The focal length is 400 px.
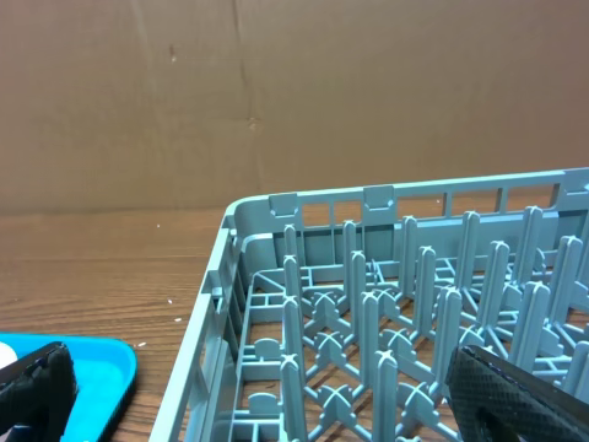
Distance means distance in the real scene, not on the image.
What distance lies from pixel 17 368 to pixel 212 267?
0.223 metres

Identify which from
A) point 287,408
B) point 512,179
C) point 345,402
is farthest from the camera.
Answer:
point 512,179

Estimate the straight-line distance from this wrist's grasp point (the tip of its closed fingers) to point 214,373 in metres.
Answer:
0.167

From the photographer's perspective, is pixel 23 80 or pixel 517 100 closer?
pixel 517 100

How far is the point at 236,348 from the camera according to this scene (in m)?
0.324

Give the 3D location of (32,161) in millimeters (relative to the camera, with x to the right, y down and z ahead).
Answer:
(-456, -104, 654)

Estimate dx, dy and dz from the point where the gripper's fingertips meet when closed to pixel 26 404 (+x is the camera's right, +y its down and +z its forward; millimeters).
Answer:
(-44, 1, -22)

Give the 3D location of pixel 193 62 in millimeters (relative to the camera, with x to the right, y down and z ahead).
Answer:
(-145, -227, 557)

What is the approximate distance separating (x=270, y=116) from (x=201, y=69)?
118 mm

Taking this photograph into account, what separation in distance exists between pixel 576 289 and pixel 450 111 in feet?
0.949

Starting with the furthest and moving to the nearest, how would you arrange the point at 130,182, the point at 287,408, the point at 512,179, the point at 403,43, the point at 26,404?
the point at 130,182, the point at 403,43, the point at 512,179, the point at 287,408, the point at 26,404

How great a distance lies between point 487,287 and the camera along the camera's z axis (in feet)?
1.073

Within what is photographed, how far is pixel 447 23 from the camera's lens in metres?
0.510

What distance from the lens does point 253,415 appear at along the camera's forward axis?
0.900 ft

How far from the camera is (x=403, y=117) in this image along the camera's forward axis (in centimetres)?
56.3

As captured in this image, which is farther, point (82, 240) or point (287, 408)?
point (82, 240)

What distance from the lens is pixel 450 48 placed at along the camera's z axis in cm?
52.2

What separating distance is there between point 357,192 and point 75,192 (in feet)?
1.717

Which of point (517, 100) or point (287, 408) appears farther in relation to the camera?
point (517, 100)

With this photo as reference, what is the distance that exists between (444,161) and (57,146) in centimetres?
61.5

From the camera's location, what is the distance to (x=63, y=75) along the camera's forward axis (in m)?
0.584

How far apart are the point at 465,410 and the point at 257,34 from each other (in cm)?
53.9

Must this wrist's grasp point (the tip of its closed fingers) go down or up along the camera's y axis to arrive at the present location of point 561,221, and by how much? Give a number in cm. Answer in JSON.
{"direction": "up", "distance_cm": 3.4}

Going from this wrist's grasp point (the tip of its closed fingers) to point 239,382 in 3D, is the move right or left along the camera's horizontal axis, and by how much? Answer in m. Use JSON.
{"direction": "left", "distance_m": 0.034}

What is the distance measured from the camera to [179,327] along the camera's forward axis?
39.1 cm

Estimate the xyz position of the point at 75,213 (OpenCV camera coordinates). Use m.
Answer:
(-0.397, -0.015, 0.690)

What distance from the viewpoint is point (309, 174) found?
613 mm
